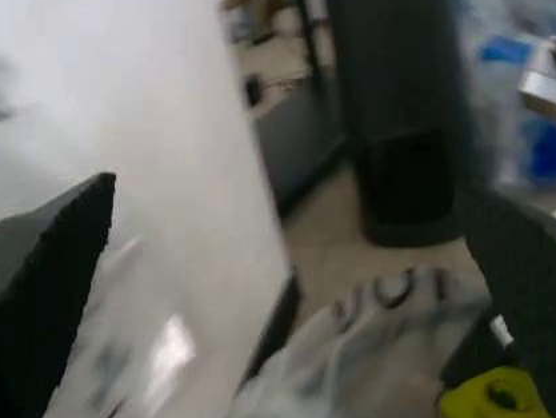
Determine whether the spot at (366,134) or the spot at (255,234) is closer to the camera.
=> the spot at (255,234)
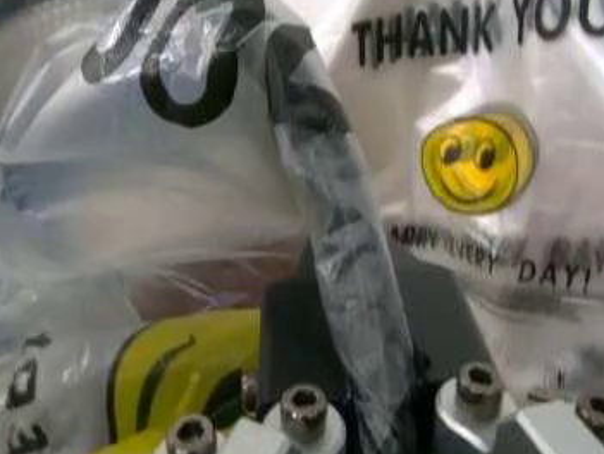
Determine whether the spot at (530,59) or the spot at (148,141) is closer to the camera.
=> the spot at (148,141)
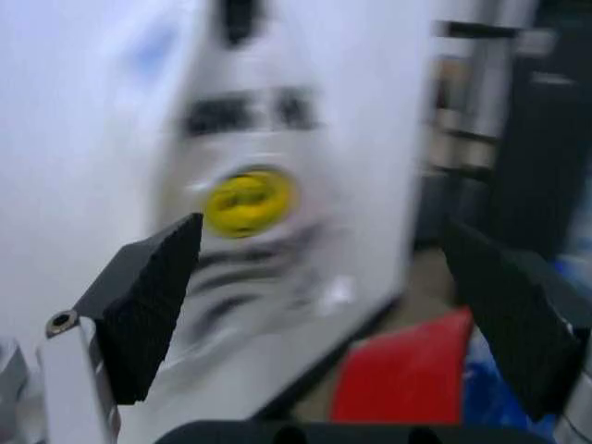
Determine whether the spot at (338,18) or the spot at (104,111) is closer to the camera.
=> the spot at (104,111)
